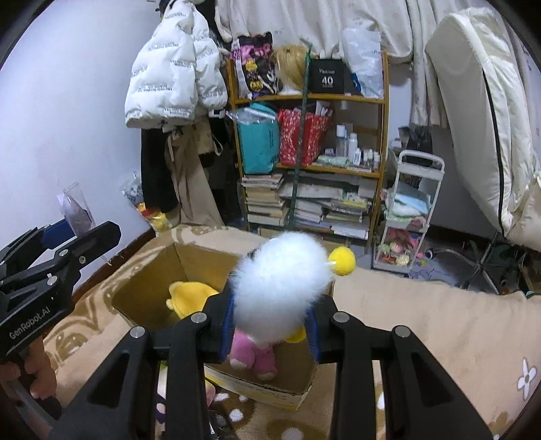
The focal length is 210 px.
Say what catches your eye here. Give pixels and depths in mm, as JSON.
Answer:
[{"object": "fluffy white plush bird", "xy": [280, 281], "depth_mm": 94}, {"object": "beige patterned blanket", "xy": [422, 321], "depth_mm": 252}, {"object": "yellow plush", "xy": [189, 297], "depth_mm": 274}, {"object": "white cart", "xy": [409, 209], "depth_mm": 679}]

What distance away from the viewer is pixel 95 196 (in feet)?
2.695

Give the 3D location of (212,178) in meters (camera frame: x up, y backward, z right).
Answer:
(0.255, -1.114, -0.316)

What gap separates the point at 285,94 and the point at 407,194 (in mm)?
669

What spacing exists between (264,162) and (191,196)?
1.454 ft

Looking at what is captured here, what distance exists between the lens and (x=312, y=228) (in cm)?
104.2

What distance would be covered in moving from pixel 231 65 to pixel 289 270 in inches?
39.17

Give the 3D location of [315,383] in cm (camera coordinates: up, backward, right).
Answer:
(-20.6, -20.9, 5.9)

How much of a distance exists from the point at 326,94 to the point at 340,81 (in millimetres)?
88

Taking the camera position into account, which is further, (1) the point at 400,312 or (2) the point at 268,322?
(1) the point at 400,312

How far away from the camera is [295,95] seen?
29.56 inches

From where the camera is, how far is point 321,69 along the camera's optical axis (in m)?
0.655

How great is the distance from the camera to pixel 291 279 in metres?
0.093

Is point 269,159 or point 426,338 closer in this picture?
point 426,338

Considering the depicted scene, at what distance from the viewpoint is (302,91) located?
705 millimetres

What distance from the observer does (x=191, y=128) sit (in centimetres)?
91.0

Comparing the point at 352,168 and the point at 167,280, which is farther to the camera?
the point at 352,168

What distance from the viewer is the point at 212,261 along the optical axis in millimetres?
286
